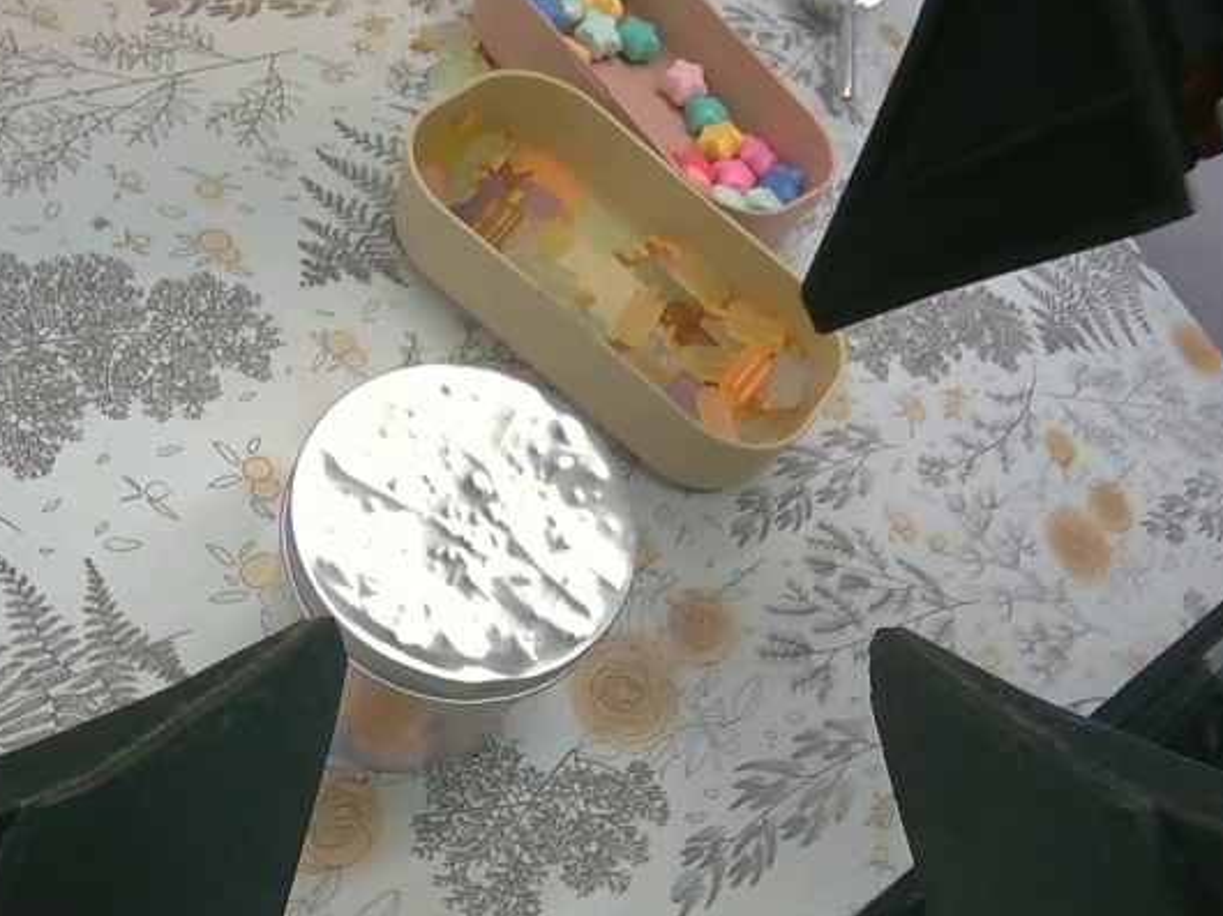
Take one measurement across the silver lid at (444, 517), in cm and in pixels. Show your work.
Real size: about 8.3 cm
Opposite edges: (333, 407), (583, 656)
Apparent size = sqrt((583 - 333)^2 + (656 - 407)^2) = 353 px
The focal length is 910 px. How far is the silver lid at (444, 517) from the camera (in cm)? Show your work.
Distance = focal length * real size / apparent size = 910 * 8.3 / 353 = 21.4 cm
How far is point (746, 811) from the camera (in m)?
0.32
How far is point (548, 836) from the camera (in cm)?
29.0
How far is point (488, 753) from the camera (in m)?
0.29
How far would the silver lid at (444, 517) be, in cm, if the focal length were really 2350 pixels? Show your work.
Distance = focal length * real size / apparent size = 2350 * 8.3 / 353 = 55.3 cm
